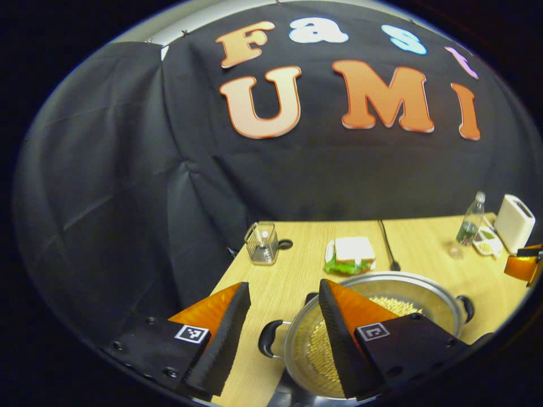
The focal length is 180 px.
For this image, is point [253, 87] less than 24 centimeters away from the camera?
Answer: No
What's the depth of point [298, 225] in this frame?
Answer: 70.4 centimeters
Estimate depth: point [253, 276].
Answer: 47.9 centimeters
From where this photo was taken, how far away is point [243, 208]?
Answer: 87.9 centimeters
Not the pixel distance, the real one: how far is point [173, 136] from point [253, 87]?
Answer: 41.6 centimeters
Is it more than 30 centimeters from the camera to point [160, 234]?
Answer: Yes
